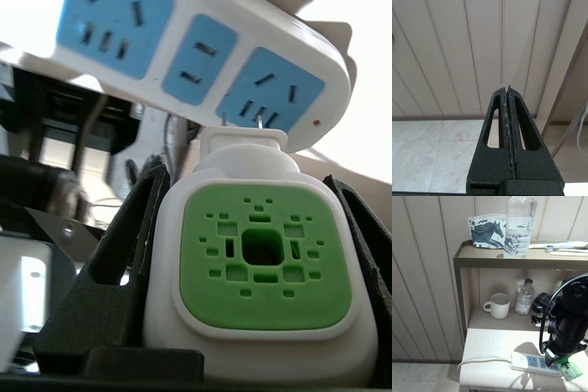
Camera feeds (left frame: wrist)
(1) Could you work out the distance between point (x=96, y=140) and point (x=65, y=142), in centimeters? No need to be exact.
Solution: approx 11 centimeters
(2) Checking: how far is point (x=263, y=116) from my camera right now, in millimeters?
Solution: Estimated at 172 millimeters.
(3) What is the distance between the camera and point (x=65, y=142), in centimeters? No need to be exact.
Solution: Around 83 centimeters.
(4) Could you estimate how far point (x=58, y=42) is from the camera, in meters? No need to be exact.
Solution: I'd say 0.15 meters.
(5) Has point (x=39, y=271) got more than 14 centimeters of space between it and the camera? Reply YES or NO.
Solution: YES
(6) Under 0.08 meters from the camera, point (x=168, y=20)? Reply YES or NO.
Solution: NO
